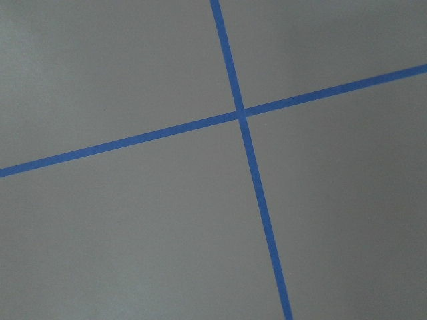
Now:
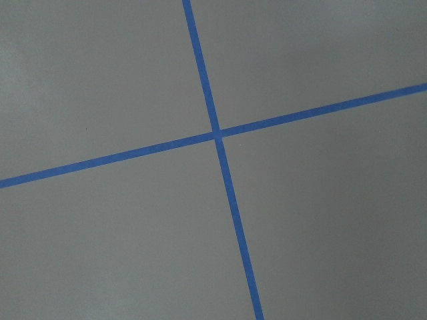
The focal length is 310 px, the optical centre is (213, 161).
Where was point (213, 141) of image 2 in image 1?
[236, 120]
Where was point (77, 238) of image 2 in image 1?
[97, 223]
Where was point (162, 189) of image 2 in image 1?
[184, 171]
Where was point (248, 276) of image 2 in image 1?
[274, 261]
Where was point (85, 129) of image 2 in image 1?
[103, 110]
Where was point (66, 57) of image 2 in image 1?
[81, 35]
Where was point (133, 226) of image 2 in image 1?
[154, 210]
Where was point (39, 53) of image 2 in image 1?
[54, 31]
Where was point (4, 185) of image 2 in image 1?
[22, 169]
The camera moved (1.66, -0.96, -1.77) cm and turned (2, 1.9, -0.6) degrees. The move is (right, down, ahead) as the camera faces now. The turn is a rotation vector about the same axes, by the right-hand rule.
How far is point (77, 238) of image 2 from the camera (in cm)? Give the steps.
Same point in image 1: (97, 223)
Lens distortion: small
Corrected for the turn = (97, 223) rotated by (-2, -1.9, 0.6) degrees = (83, 234)
Shift in x = 83 − 77 = 6 px, too small to triangulate
Depth ≈ 39.0 cm
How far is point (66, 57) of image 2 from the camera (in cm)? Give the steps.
Same point in image 1: (81, 35)
Lens distortion: small
Corrected for the turn = (81, 35) rotated by (-2, -1.9, 0.6) degrees = (72, 44)
Shift in y = 44 − 57 = -13 px
Pixels from centre = 44 − 161 = -117 px
Depth = (focal length × move down − pixels from centre × move ahead) ÷ shift = (310 × (-0.96) − (-117) × (-1.77)) ÷ (-13) = (-297.6 − 207.09) ÷ (-13) = -504.69 ÷ (-13) = 38.8 cm
